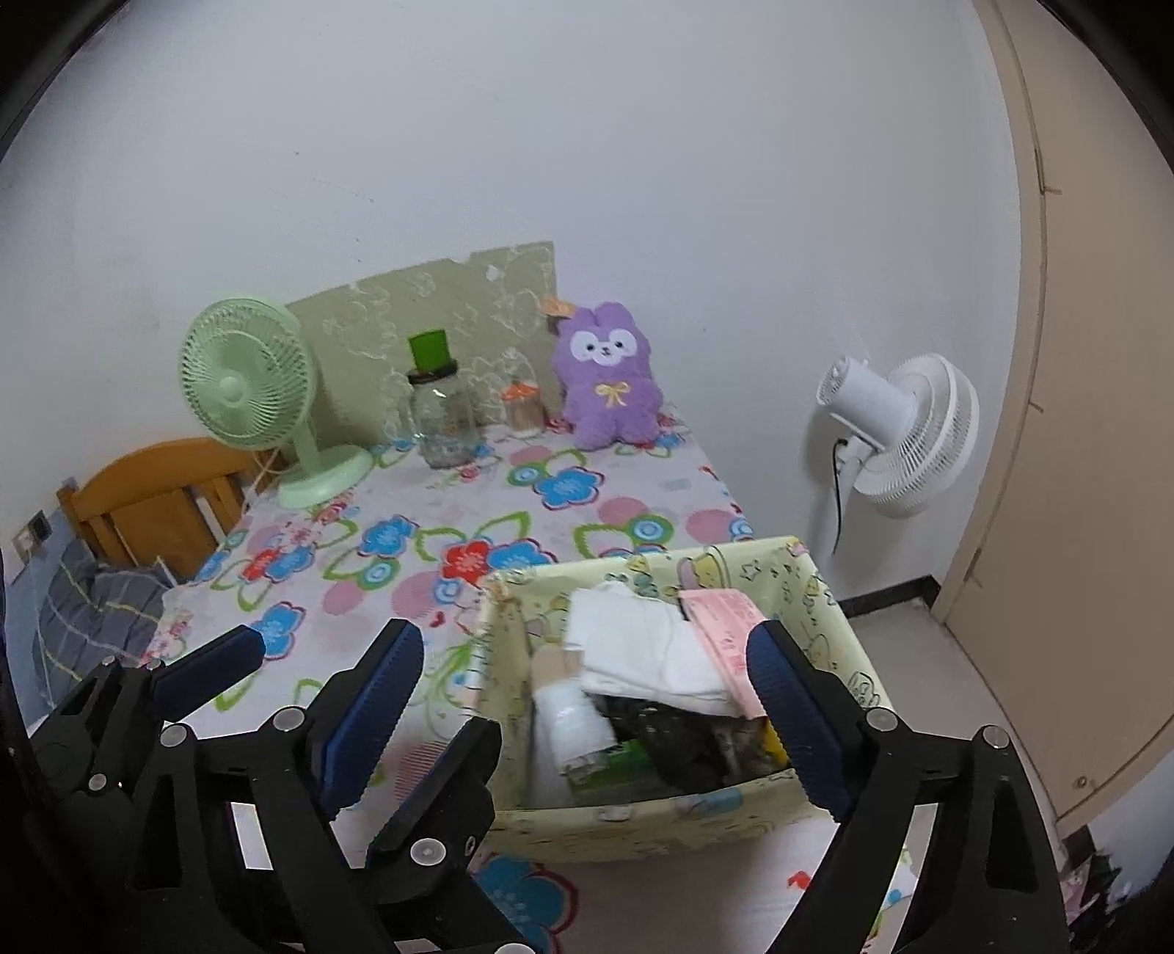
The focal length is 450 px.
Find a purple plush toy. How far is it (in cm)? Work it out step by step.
Pixel: (601, 352)
Edge pixels: (564, 385), (650, 367)
Size in the image = √((650 - 564)² + (385 - 367)²) = 88 px
Physical size ≈ 12.2 cm
Distance = focal length × physical size / size in the image = 450 × 12.2 / 88 = 62.4 cm
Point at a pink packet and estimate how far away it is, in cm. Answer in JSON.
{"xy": [723, 617], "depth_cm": 22.6}
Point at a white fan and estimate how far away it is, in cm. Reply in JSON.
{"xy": [915, 419], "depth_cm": 55.6}
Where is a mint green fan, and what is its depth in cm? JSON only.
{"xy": [246, 359], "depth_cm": 41.5}
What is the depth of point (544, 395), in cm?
72.0
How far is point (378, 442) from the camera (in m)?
0.735
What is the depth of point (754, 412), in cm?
76.4
